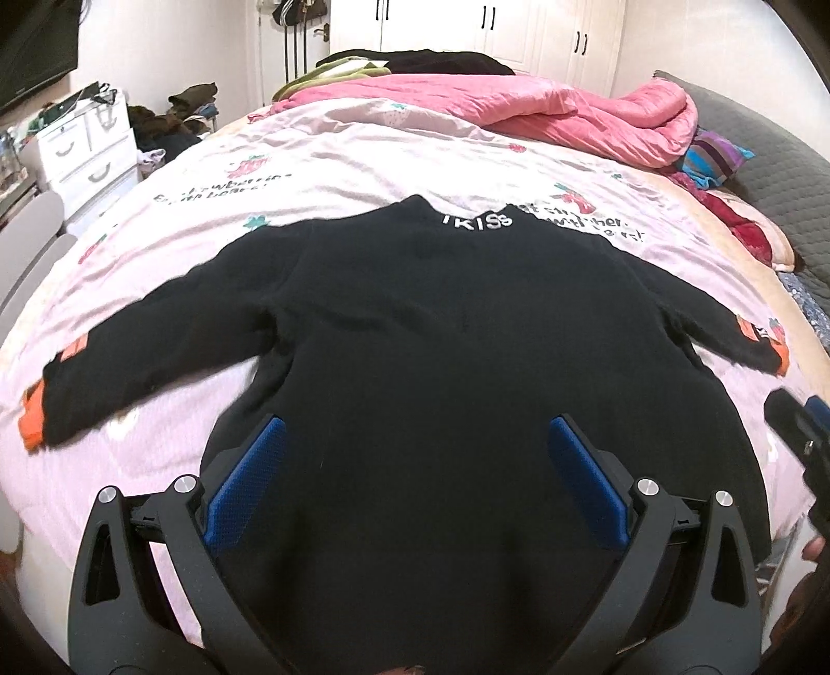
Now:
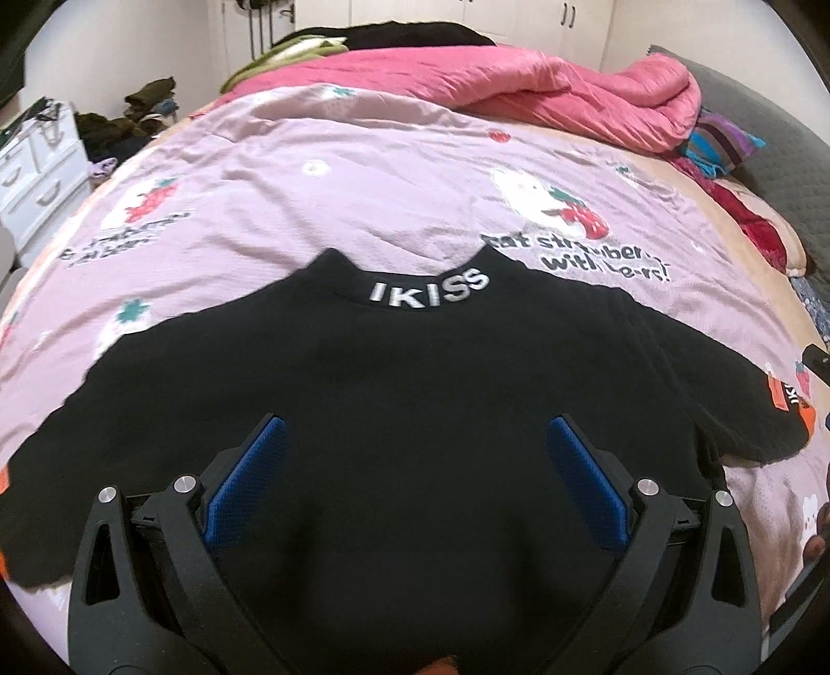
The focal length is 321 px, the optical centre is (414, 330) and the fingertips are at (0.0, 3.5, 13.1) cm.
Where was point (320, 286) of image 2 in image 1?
[414, 212]
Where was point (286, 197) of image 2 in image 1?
[372, 169]
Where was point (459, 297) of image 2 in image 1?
[495, 226]
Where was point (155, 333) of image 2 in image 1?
[292, 227]
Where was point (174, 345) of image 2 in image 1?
[312, 232]
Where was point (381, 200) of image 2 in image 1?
[436, 178]
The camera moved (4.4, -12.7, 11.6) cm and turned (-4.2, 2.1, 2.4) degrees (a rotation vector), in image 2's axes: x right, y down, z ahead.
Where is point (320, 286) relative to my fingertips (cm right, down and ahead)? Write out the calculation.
Match in image 1: (414, 212)
Lens distortion: too large to triangulate
Estimated depth ≈ 21.7 cm
Right of the camera ≈ -6.6 cm
Down from the camera ≈ -3.1 cm
Offset = (right, down, depth) − fingertips = (-6.6, -3.1, 21.7) − (0.0, 3.5, 13.1) = (-6.6, -6.6, 8.6) cm
Would the fingertips close on that exact spot? no
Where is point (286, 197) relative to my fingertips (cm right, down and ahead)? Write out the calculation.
Match in image 1: (372, 169)
Lens distortion: too large to triangulate
Estimated depth ≈ 29.1 cm
Right of the camera ≈ -13.3 cm
Down from the camera ≈ -13.8 cm
Offset = (right, down, depth) − fingertips = (-13.3, -13.8, 29.1) − (0.0, 3.5, 13.1) = (-13.3, -17.3, 16.0) cm
Would the fingertips close on that exact spot? no
